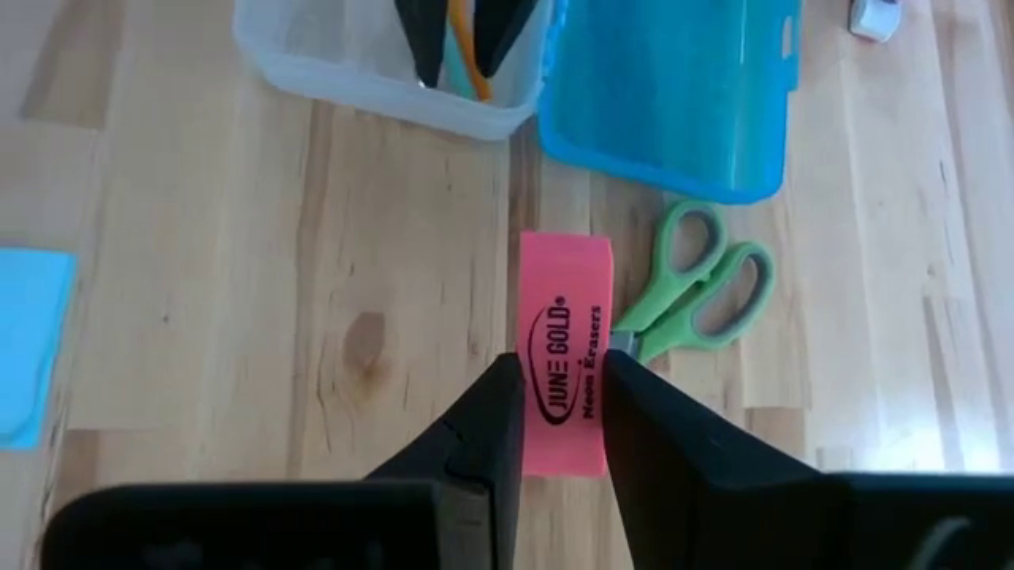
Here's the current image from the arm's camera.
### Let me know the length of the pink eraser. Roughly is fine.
~5 centimetres

